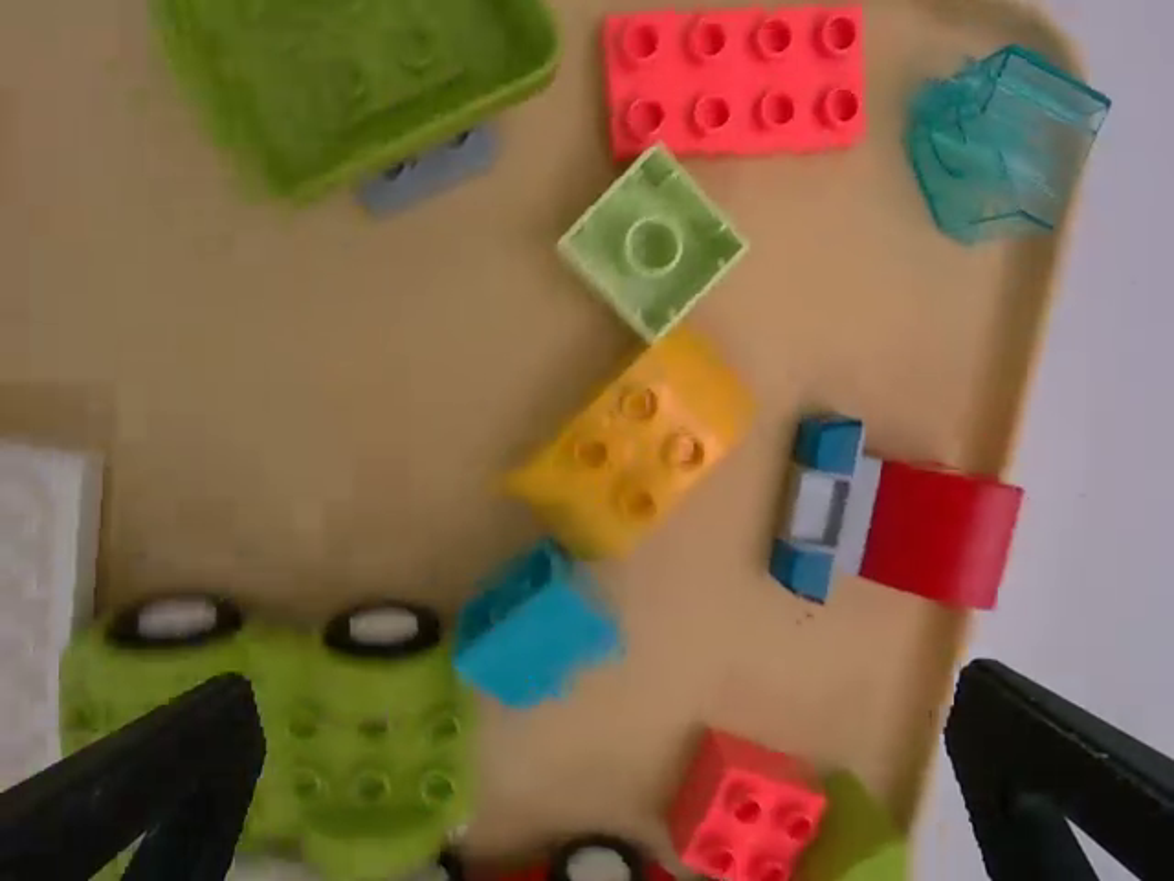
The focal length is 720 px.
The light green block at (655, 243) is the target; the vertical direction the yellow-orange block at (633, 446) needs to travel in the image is up.
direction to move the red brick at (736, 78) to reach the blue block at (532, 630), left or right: left
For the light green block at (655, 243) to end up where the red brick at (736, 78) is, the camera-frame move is 2.0 centimetres right, 4.1 centimetres up and 0.5 centimetres forward.
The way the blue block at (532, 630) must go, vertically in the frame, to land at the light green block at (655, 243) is up.
